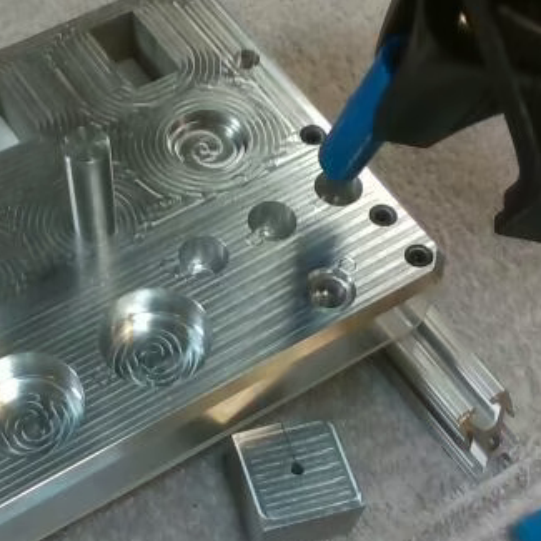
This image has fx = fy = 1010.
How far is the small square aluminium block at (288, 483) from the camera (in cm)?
36.9
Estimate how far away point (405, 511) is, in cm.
39.2
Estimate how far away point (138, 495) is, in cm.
39.4
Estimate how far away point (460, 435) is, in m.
0.39
